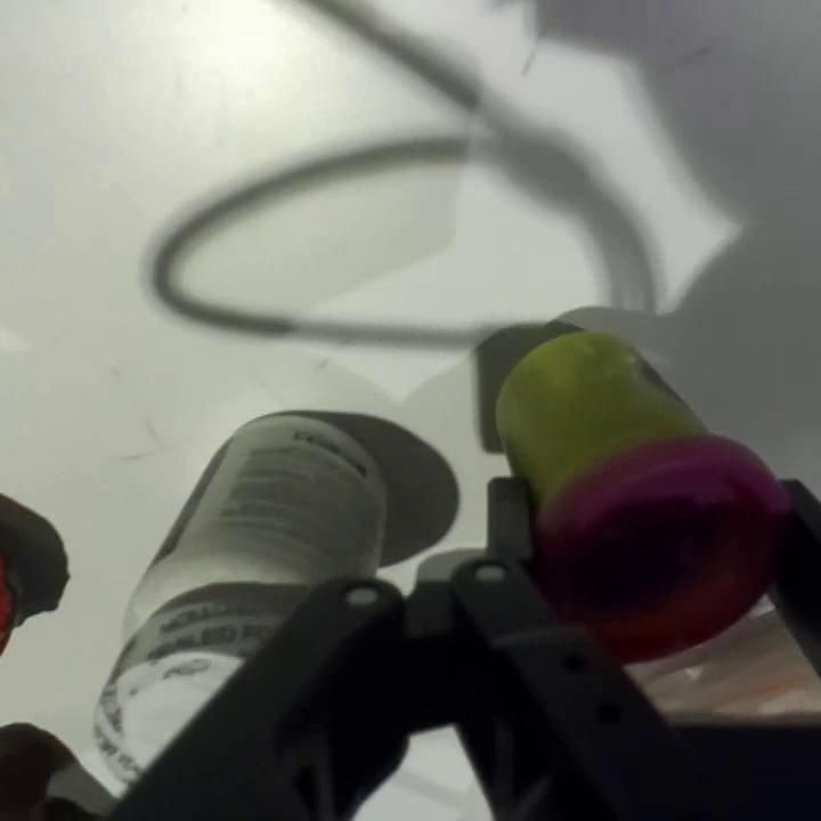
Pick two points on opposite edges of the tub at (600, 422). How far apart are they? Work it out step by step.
Physical size ≈ 7.0 cm
Edges: (498, 394), (747, 610)
Size in pixels = √((747 − 498)² + (610 − 394)²) = 330 px
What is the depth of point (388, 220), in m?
0.19
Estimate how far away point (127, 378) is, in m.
0.20
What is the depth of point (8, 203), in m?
0.18
